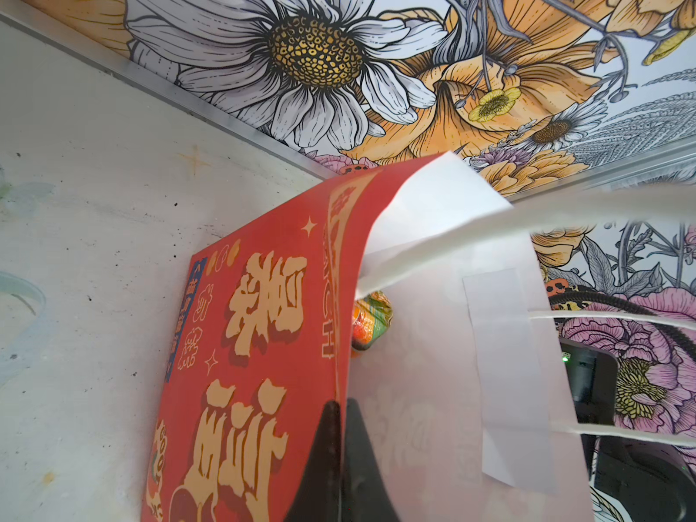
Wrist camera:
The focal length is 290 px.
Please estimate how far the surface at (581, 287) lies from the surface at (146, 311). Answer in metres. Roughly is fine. Estimated: 0.75 m.
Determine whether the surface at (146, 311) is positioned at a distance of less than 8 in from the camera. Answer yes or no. No.
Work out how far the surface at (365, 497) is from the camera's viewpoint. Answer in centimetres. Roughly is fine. 6 cm, roughly.
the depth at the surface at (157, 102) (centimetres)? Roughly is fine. Roughly 30 cm from the viewpoint.
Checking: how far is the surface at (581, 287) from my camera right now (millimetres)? Estimated at 614 mm.
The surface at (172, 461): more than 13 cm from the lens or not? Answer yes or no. Yes.
